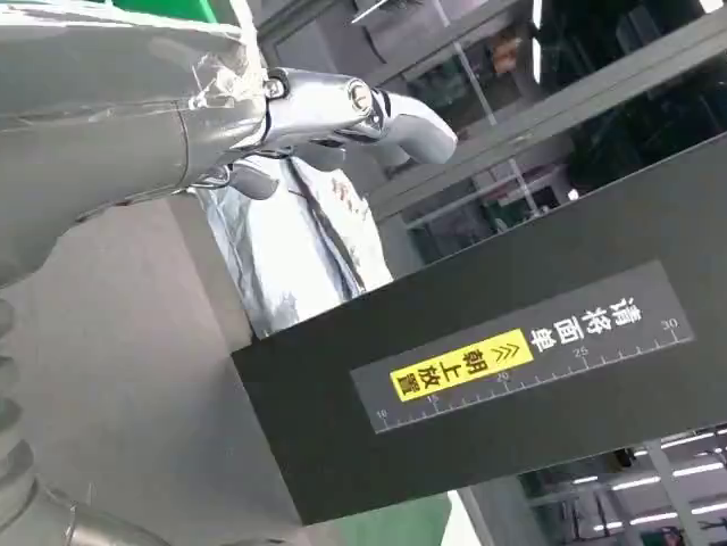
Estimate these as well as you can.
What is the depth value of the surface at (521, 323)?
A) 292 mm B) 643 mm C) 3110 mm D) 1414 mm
A) 292 mm
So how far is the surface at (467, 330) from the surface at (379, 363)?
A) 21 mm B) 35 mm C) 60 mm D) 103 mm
C) 60 mm
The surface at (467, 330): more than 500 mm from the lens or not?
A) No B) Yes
A) No
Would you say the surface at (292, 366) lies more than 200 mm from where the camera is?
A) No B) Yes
B) Yes
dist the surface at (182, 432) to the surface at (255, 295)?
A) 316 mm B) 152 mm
B) 152 mm
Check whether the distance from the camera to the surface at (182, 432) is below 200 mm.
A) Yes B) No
B) No
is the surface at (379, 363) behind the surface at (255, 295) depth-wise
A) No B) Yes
A) No
